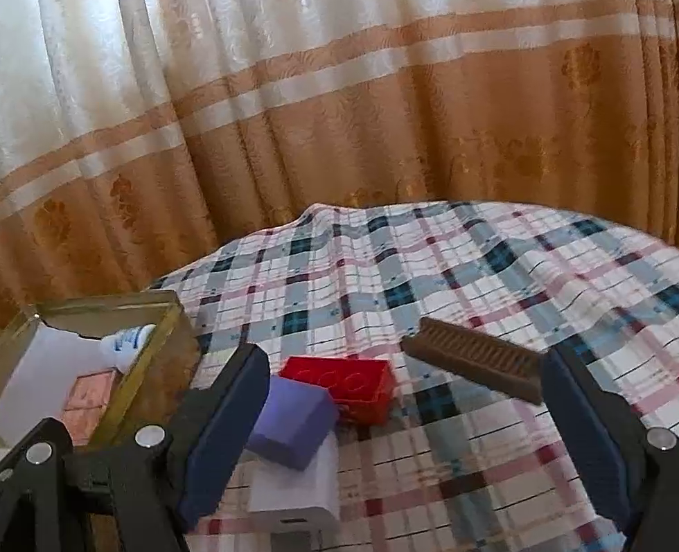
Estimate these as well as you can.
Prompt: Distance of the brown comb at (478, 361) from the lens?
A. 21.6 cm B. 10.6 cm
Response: A.

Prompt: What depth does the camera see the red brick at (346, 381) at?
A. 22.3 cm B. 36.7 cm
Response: A.

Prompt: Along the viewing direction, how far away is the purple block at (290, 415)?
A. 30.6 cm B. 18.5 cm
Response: B.

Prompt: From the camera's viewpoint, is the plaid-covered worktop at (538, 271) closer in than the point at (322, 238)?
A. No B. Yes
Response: B.

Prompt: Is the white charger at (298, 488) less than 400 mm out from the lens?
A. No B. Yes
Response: B.

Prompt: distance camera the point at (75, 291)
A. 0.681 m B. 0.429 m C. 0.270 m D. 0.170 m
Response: A.

